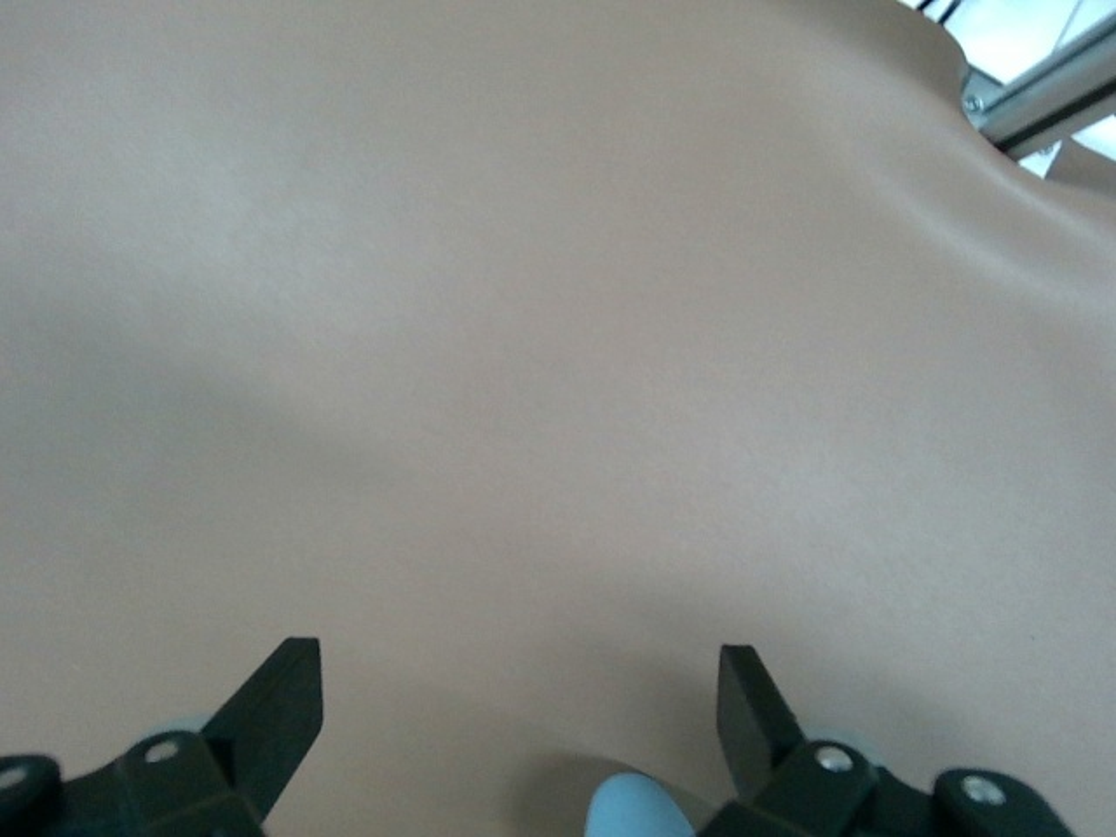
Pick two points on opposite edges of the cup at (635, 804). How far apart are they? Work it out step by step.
True size ≈ 5.6 cm
Edges: (590, 804), (677, 804)
Size in pixels = 677 − 590 = 87 px
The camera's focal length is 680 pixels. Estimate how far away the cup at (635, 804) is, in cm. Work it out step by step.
Depth = focal length × true size ÷ size in pixels = 680 × 5.6 ÷ 87 = 43.8 cm
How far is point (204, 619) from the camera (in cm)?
44.4
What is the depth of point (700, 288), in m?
0.46
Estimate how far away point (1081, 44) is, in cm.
39.4
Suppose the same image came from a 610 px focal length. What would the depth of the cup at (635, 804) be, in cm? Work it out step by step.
Depth = focal length × true size ÷ size in pixels = 610 × 5.6 ÷ 87 = 39.3 cm
